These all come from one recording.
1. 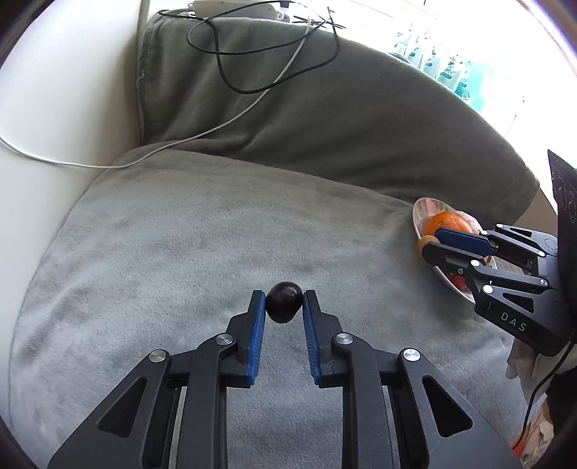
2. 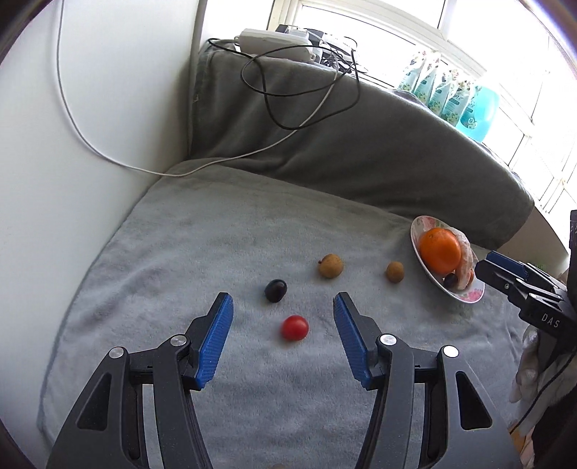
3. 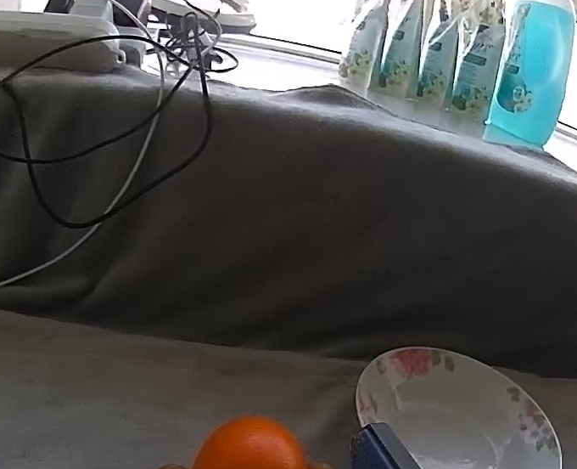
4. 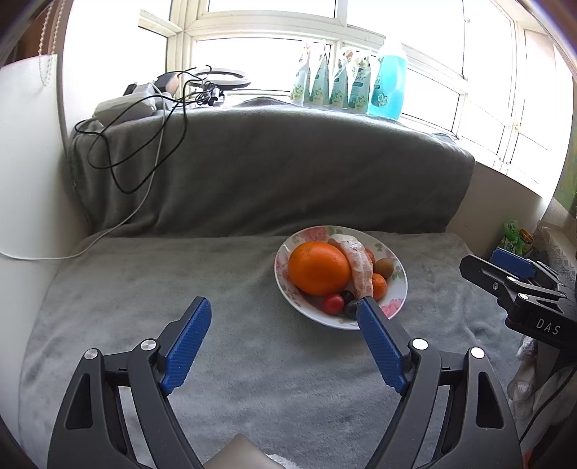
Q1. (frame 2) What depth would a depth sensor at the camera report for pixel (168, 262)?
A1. Roughly 0.214 m.

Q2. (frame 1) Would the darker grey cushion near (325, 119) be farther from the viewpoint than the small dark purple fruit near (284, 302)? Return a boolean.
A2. True

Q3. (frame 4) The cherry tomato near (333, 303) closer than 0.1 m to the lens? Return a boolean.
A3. False

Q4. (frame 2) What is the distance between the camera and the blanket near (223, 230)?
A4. Roughly 0.261 m.

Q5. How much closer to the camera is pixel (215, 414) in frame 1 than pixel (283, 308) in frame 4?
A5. 0.215 m.

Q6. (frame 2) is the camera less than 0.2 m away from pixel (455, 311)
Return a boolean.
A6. False

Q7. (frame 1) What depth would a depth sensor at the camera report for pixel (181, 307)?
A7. Roughly 0.144 m.

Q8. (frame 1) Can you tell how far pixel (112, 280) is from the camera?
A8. Roughly 0.139 m.

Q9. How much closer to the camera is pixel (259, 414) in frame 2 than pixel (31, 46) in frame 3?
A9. 0.240 m.

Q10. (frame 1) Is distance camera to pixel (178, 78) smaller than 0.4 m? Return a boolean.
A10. True

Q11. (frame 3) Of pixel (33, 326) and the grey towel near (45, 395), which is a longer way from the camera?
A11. Pixel (33, 326).

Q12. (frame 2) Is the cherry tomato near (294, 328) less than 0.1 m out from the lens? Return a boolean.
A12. False

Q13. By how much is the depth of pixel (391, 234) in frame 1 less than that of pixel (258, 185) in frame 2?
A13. 0.088 m.

